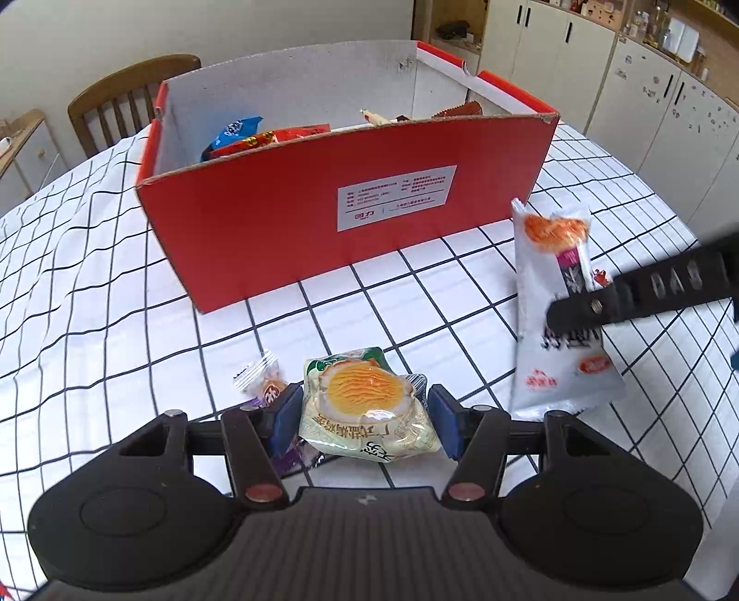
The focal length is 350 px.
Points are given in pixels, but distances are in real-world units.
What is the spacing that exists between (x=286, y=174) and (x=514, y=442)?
14.8 cm

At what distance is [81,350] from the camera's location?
0.188 metres

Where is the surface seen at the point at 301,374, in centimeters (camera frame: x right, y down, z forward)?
(-3.7, 3.7, 19.3)

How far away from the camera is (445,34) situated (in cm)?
214.1

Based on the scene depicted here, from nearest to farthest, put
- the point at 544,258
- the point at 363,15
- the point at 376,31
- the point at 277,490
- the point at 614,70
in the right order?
the point at 277,490, the point at 544,258, the point at 363,15, the point at 376,31, the point at 614,70

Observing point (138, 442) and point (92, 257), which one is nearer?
point (138, 442)

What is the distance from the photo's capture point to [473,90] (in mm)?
259

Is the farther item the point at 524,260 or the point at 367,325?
the point at 367,325

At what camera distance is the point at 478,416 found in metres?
0.099

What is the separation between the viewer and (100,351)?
0.190 meters

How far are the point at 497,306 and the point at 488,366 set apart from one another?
0.155 ft

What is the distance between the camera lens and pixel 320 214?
0.617ft

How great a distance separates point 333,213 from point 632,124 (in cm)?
202.2

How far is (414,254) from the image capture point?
248mm

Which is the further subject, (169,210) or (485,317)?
(485,317)

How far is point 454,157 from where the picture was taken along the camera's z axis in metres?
0.190

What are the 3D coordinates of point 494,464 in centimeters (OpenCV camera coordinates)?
(2.9, 3.5, 6.8)

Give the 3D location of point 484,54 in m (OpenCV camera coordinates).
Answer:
(0.860, -1.833, 1.884)

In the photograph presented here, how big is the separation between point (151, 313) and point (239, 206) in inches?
4.59

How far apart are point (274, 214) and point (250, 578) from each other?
0.542 ft

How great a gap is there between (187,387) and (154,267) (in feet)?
0.368

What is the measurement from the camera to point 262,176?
15.0 cm

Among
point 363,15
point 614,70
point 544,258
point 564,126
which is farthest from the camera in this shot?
point 614,70
